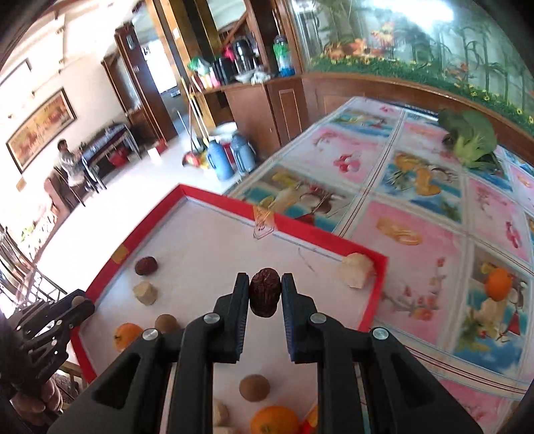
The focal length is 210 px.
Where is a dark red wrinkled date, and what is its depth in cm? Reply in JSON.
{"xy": [265, 293], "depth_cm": 11.0}
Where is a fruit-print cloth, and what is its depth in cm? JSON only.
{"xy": [417, 207], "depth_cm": 19.4}
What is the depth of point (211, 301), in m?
0.172
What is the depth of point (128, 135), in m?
2.683
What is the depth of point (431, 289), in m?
0.134
